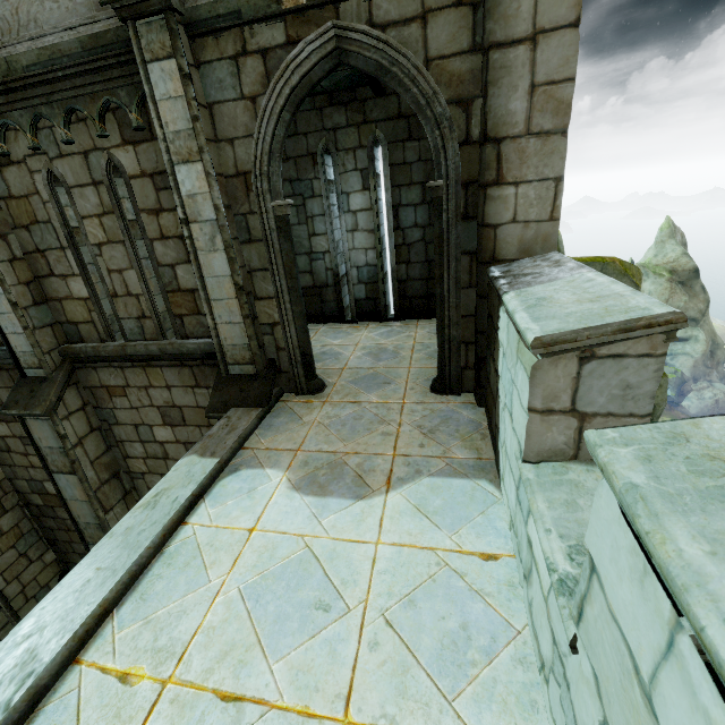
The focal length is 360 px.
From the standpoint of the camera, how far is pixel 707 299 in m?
59.6

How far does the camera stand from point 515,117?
10.4 feet

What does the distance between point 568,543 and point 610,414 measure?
751 mm

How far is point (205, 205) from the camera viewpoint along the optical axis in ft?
13.8

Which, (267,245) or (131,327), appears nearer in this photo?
(267,245)

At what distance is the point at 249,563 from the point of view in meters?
2.75

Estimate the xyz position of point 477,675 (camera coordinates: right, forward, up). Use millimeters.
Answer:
(623, 1965, -1698)

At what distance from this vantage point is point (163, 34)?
3.59m

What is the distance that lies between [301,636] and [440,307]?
3447mm

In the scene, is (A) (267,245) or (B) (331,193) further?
(B) (331,193)

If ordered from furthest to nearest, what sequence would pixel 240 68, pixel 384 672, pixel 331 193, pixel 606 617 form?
pixel 331 193 → pixel 240 68 → pixel 384 672 → pixel 606 617

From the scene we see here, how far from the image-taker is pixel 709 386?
57.4 metres

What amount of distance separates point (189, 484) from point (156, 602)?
113 centimetres

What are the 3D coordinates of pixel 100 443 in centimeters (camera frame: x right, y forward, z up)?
(-476, 659, -147)

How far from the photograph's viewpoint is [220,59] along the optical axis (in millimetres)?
3744

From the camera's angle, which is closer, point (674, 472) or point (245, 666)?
point (674, 472)

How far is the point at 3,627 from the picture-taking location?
306 inches

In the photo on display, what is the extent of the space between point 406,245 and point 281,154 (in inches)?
143

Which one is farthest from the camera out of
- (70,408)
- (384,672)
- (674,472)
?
(70,408)

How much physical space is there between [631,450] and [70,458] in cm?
765

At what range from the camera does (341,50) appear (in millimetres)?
3559

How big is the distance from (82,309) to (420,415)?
5.46m

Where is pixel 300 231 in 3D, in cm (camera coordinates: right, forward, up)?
(-129, 755, 273)
